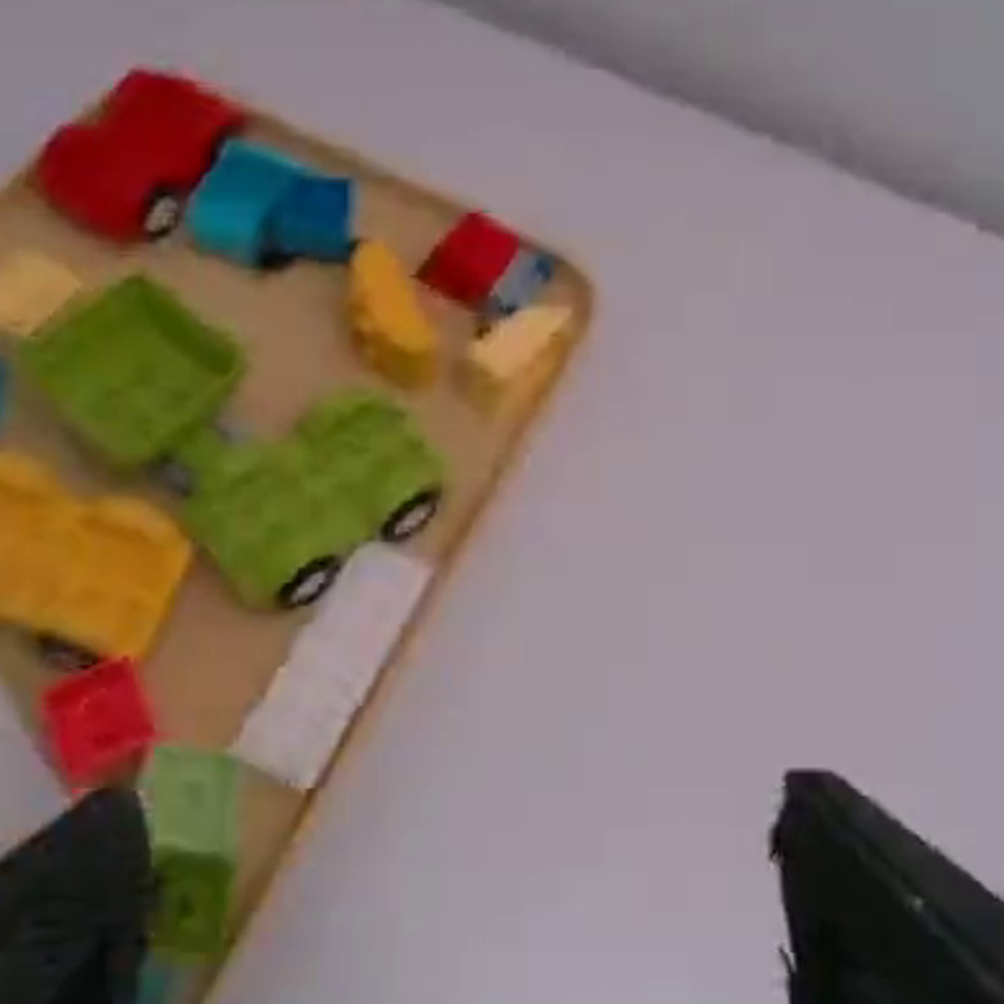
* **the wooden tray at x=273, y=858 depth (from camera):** 33cm
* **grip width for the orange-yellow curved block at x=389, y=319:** 3cm
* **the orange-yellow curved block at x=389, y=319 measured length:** 7cm
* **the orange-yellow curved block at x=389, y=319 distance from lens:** 42cm
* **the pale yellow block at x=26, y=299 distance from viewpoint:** 42cm
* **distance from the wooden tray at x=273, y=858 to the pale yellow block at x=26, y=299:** 25cm
